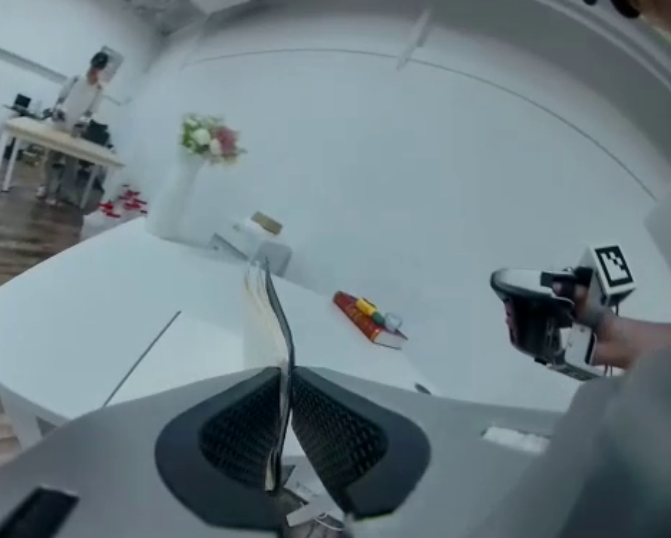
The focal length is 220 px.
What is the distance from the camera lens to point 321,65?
1.177 metres

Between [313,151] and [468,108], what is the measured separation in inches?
34.84

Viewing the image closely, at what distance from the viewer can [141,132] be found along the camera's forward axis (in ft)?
5.986

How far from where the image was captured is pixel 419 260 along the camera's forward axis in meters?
0.991

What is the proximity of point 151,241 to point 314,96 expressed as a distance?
134.5cm

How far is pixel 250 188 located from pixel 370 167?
29.41 inches

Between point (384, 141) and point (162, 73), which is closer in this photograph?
point (384, 141)

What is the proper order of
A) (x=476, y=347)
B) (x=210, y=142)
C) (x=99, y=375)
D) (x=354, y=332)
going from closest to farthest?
1. (x=99, y=375)
2. (x=210, y=142)
3. (x=354, y=332)
4. (x=476, y=347)

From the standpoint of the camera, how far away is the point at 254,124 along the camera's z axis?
129.0 cm

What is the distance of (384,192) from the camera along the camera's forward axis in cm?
104.3

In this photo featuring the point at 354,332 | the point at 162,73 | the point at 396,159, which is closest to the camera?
the point at 354,332

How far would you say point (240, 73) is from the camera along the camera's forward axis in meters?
1.389

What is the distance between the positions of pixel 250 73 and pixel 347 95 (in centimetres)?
101.5

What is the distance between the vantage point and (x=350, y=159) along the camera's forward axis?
1095 millimetres

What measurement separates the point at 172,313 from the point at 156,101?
3.482 metres

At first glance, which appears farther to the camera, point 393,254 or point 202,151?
point 393,254

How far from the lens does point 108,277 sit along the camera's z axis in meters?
0.217

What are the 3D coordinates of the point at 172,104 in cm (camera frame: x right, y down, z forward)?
(-178.0, -194.3, 166.5)

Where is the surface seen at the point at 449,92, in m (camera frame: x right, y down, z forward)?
(0.673, -0.940, 0.966)

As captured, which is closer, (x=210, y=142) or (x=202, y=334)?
(x=202, y=334)

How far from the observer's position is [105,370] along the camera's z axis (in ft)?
0.400

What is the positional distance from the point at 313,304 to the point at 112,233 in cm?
60.6

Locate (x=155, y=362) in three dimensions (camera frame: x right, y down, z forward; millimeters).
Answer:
(-186, 104, 172)
